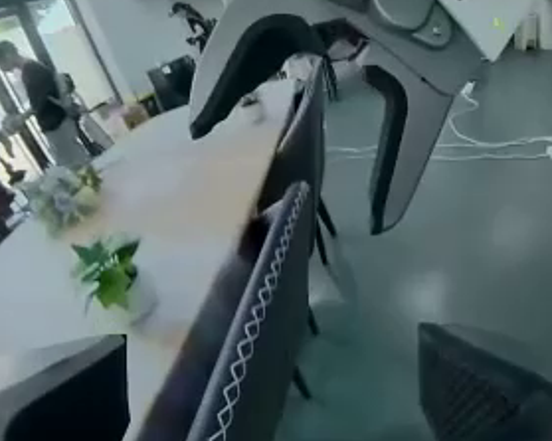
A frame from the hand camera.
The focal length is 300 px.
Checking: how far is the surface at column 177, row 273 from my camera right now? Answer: 34.4 centimetres
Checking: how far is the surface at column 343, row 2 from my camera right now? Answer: 12.6 centimetres
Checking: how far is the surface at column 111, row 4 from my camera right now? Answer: 362.4 centimetres
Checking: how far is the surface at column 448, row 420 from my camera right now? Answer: 8.4 centimetres
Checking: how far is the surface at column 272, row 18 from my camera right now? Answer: 13.6 centimetres
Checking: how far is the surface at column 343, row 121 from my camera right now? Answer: 248.2 centimetres
